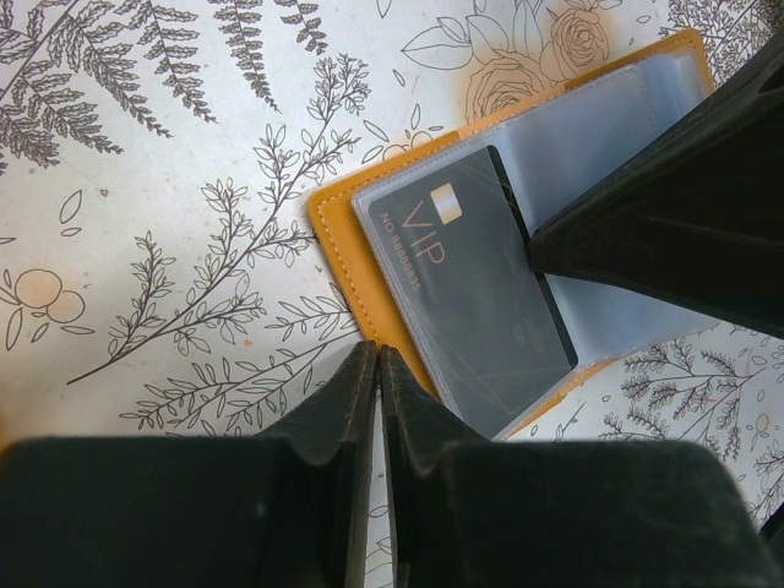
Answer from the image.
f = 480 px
What's the biggest dimension of the black credit card? Answer in cm. A rough figure will do.

Approx. 9 centimeters

Can you tell how far the black credit card is from the camera? Answer in cm. A rough figure will do.

Approx. 15 centimeters

